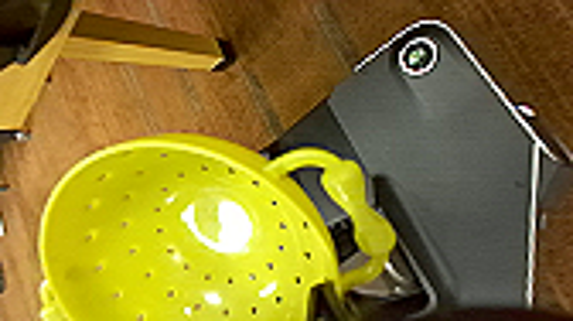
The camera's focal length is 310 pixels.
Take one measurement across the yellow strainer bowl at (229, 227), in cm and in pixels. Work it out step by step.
Real size ≈ 15.9 cm
Edges: (42, 227), (387, 227)
Size in the image = 387 - 42 = 345 px
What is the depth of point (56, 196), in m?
0.135
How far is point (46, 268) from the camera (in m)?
0.142
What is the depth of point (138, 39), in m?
0.768
